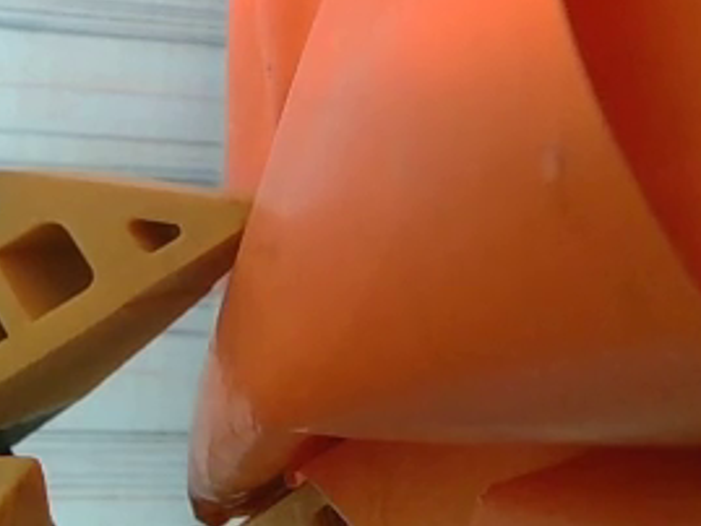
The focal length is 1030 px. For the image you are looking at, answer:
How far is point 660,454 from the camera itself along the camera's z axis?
0.069 metres

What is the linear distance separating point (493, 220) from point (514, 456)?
0.028 m

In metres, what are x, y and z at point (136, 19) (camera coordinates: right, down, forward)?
(-0.152, -0.173, 0.709)

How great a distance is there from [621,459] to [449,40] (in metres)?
0.032

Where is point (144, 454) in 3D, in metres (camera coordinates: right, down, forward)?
(-0.149, 0.137, 0.759)

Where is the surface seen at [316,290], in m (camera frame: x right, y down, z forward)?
(-0.003, 0.002, 0.079)

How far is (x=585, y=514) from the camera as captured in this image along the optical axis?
0.073 metres

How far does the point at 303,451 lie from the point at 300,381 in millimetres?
27

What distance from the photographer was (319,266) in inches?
3.09

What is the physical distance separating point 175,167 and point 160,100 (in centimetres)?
5.0

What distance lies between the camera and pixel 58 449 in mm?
742

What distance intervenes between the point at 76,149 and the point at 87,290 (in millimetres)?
611

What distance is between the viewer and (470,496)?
79mm

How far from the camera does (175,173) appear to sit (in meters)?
0.732

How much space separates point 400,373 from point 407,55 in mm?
23

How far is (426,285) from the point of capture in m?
0.062

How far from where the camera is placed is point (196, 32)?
72.0cm

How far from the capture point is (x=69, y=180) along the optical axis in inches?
5.17
